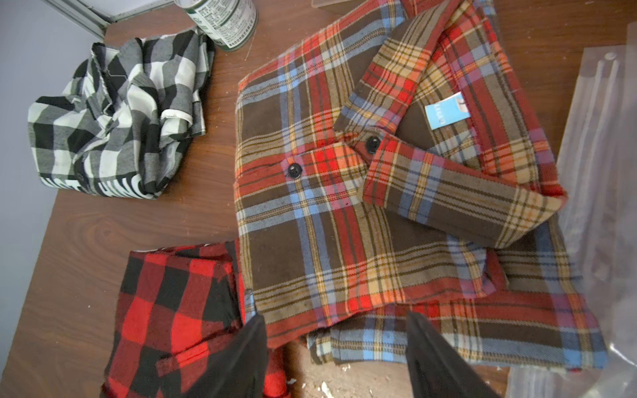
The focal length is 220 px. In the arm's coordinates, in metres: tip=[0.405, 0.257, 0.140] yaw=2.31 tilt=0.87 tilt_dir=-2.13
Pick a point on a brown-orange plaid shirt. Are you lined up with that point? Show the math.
Brown-orange plaid shirt: pixel (327, 207)
Where the gripper would land, going straight down: (359, 311)
Gap right in the picture ≈ -0.024 m
Gap up in the picture ≈ 0.079 m
Picture right, in the arm's axes = (cos(yaw), sin(yaw)) = (cos(2.31), sin(2.31)) = (-0.674, 0.739)
Picture up, in the arm's axes = (-sin(yaw), cos(yaw)) = (-0.739, -0.674)
Move = gap right · picture right + gap up · picture up = -0.024 · (-0.674, 0.739) + 0.079 · (-0.739, -0.674) = (-0.042, -0.071) m
New position = tip + move = (0.405, 0.257) + (-0.042, -0.071) = (0.363, 0.186) m
Length of the move = √((-0.042)² + (-0.071)²) = 0.082 m
Lined up (within 0.02 m)? 0.082 ≥ 0.02, so no
